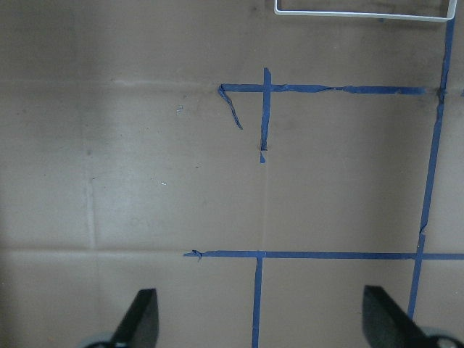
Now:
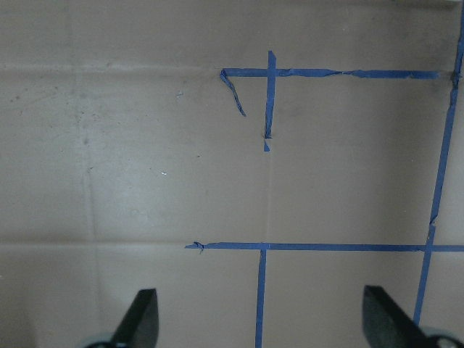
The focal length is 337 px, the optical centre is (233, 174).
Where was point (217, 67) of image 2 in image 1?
[215, 83]
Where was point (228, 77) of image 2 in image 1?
[226, 92]
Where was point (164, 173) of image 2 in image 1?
[164, 183]
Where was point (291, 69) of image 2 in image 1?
[285, 85]
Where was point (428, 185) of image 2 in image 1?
[418, 196]
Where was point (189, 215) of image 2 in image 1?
[188, 224]
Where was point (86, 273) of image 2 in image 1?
[87, 281]
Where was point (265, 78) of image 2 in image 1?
[261, 93]
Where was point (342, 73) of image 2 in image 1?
[334, 89]
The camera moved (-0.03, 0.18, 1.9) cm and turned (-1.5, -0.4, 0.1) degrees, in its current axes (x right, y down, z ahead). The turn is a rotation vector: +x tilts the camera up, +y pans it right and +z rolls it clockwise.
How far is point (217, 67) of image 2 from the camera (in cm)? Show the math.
Match in image 1: (215, 83)
Lens distortion: small
Corrected for the turn = (215, 83) rotated by (1.5, 0.4, -0.1) degrees = (217, 74)
Shift in y = 74 - 67 = 7 px, too small to triangulate
Depth by eye ≈ 43.1 cm
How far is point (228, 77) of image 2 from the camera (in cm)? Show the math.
Match in image 1: (226, 92)
Lens distortion: small
Corrected for the turn = (226, 92) rotated by (1.5, 0.4, -0.1) degrees = (228, 83)
Shift in y = 83 - 77 = 6 px, too small to triangulate
Depth by eye ≈ 43.4 cm
